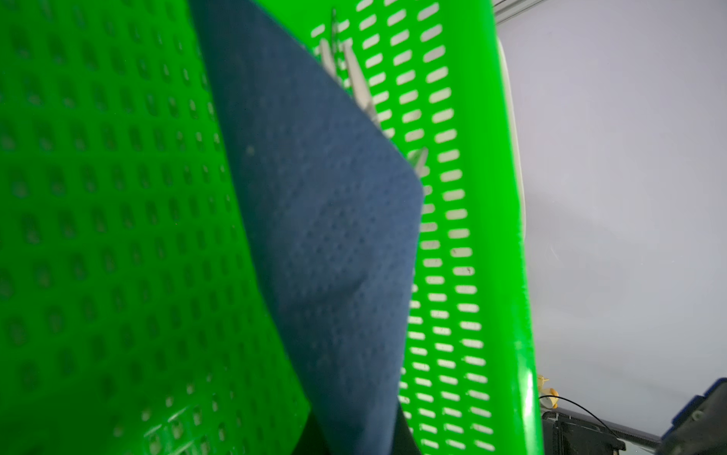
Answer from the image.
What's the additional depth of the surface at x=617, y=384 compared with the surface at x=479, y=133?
0.587 m
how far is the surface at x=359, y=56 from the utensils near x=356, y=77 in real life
0.008 m
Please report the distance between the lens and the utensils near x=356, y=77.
0.113 m
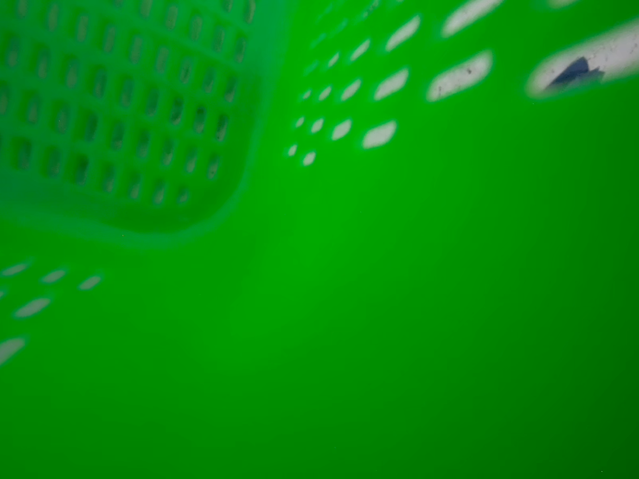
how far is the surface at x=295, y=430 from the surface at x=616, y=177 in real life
0.034 m
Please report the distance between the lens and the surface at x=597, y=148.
0.020 m
